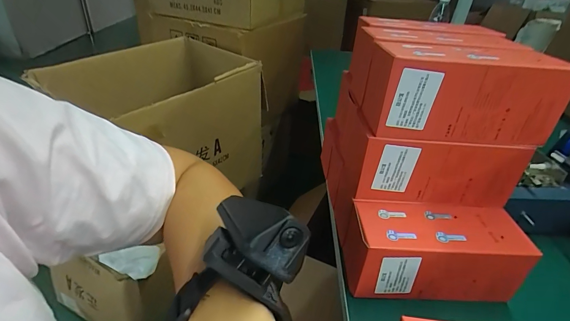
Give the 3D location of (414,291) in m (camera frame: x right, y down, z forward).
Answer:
(0.149, 0.150, 0.371)

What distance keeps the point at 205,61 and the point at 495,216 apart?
0.952m

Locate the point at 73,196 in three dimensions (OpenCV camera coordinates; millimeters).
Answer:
(-138, 24, 211)

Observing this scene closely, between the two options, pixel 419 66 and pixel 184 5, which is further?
pixel 184 5

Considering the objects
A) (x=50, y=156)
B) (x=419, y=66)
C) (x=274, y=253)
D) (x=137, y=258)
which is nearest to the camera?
(x=274, y=253)

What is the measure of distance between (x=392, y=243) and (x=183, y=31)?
1068 millimetres

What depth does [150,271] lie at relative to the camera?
817mm

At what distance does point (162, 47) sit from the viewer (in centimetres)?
115.7

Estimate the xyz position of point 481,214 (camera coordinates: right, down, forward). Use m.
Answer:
(0.235, 0.064, 0.386)

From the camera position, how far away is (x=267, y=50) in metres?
1.431

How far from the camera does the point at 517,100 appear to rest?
0.319 meters

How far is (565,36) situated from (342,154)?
0.839 metres

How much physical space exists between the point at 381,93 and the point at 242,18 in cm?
105.9

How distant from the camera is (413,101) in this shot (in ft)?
1.061

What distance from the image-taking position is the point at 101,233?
0.238 metres

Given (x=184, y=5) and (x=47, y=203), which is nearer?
(x=47, y=203)

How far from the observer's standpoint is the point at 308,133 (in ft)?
6.595

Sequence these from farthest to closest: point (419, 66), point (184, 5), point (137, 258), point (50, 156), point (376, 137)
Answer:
point (184, 5), point (137, 258), point (376, 137), point (419, 66), point (50, 156)

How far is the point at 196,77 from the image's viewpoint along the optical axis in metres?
1.116

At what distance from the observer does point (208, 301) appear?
17.0 cm

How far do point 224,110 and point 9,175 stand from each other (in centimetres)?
78.8

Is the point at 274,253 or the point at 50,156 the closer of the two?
the point at 274,253

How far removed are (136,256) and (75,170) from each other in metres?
0.676
